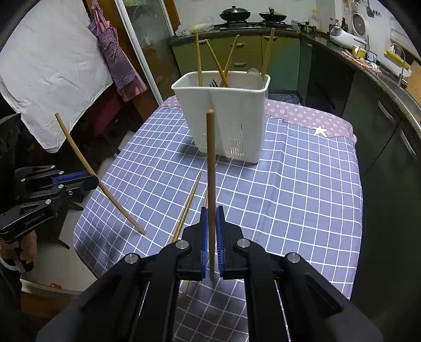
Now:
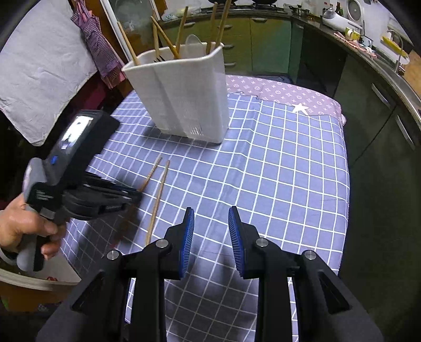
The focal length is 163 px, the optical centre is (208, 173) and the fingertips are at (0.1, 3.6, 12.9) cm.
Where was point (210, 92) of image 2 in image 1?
[259, 117]
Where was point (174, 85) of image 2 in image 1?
[227, 109]
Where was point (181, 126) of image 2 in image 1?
[223, 146]
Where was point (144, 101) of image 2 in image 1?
[188, 120]
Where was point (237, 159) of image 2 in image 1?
[273, 177]
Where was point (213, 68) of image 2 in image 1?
[264, 96]
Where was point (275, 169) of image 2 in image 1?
[304, 185]
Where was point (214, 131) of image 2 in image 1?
[254, 152]
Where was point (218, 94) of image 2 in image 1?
[263, 119]
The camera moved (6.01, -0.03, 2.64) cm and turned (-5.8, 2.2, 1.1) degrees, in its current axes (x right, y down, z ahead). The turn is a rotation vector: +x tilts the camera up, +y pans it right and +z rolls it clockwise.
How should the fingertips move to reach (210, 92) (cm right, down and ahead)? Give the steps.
In image 1: (259, 117)
Lens distortion: too large to triangulate
Estimated depth ≈ 17.9 cm
Right of the camera ≈ 0.2 cm
Down from the camera ≈ -9.9 cm
From the fingertips = (right, down, depth) − fingertips = (0.2, -9.9, 17.9) − (0.1, 3.6, 12.9) = (0.1, -13.5, 5.0) cm
Is that point where the fingertips would close? no
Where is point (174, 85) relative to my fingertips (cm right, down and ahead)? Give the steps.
In image 1: (227, 109)
Lens distortion: too large to triangulate
Estimated depth ≈ 18.2 cm
Right of the camera ≈ -4.4 cm
Down from the camera ≈ -11.2 cm
From the fingertips = (right, down, depth) − fingertips = (-4.4, -11.2, 18.2) − (0.1, 3.6, 12.9) = (-4.5, -14.8, 5.3) cm
Is that point where the fingertips would close? no
